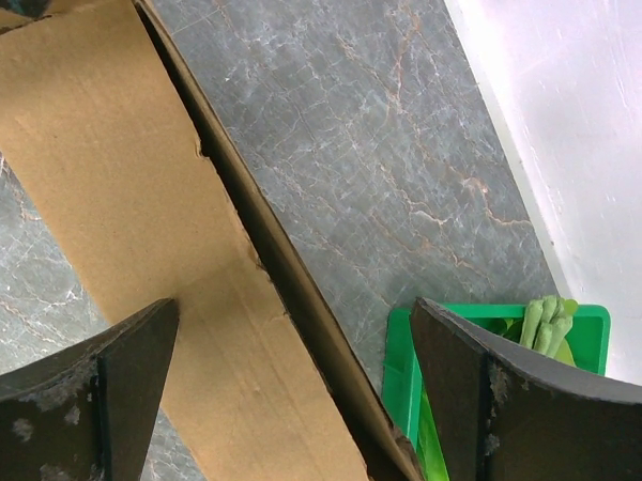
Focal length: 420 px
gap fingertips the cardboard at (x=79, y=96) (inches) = 3.9
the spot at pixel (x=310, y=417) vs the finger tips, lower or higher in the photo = lower
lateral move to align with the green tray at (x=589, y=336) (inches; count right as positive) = +12.2
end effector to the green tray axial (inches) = 5.0
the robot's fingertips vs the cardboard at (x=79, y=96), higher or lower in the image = lower
